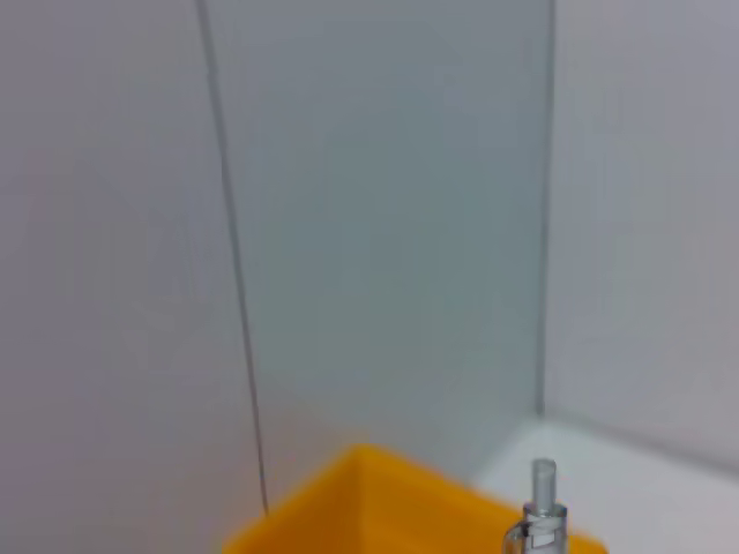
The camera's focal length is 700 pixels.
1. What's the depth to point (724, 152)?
58.9 centimeters.
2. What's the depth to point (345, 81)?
44.5 centimeters.
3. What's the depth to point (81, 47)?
31.2 centimeters.
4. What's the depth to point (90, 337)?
34.1 centimeters.
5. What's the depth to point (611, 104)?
63.2 centimeters.
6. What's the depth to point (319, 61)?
42.4 centimeters.
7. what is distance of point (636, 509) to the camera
59.7 centimeters.
